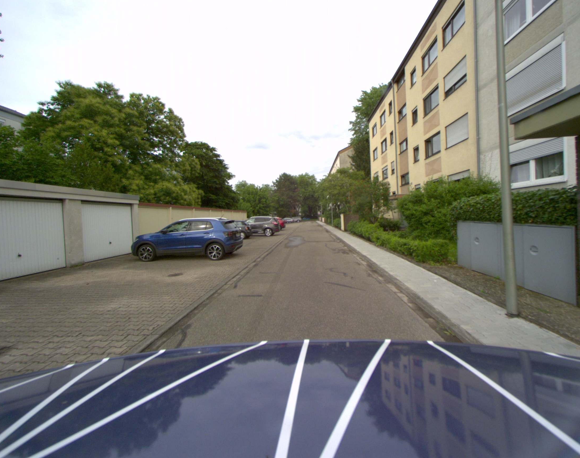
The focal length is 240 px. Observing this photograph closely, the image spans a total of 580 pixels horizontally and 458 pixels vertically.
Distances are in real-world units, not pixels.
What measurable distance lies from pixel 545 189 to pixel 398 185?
13.1m

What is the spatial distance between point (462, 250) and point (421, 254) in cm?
90

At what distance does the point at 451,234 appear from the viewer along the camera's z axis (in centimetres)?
573

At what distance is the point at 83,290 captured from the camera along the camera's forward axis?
6.41 m

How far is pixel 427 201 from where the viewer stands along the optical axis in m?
8.77

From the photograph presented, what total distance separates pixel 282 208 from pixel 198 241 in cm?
6718

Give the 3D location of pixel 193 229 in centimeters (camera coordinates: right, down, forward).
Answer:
(-353, 1, 929)

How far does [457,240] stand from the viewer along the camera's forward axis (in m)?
5.56

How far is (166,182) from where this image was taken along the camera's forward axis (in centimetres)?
2037

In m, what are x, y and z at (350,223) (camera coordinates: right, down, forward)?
(4.59, -0.42, 17.43)

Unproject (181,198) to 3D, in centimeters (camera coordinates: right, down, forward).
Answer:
(-852, -249, 1992)

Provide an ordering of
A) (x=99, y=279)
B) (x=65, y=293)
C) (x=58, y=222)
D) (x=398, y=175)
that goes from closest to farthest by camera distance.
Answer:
(x=65, y=293), (x=99, y=279), (x=58, y=222), (x=398, y=175)

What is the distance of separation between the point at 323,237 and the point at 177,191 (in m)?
12.1

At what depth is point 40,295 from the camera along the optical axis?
6054 millimetres

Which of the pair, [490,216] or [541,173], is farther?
[541,173]

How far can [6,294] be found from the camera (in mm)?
6329

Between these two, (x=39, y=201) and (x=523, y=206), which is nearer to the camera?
(x=523, y=206)

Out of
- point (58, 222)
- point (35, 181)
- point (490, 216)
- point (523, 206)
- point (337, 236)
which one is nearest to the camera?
point (523, 206)

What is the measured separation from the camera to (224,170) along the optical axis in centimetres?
3158

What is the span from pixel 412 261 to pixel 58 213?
448 inches

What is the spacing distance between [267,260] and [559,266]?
7.92 meters

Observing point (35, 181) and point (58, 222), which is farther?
point (35, 181)

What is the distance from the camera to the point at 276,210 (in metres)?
76.9
